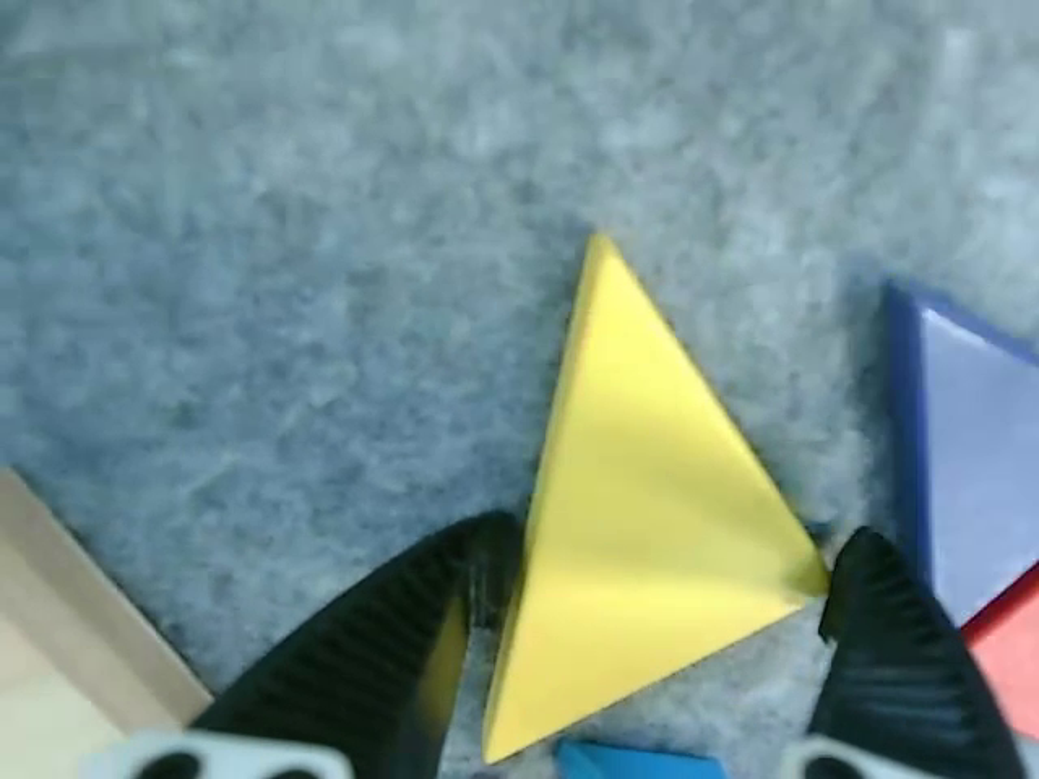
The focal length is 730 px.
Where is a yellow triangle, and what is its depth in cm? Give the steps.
Location: (650, 520)
Opposite edges: (531, 496), (822, 558)
Apparent span = sqrt((822 - 531)**2 + (558 - 496)**2) = 298 px
Real span ~ 4.5 cm
Distance from the camera = focal length * real span / apparent span = 730 * 4.5 / 298 = 11.0 cm
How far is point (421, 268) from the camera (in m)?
0.091
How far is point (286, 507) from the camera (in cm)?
10.8
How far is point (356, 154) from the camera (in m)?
0.084
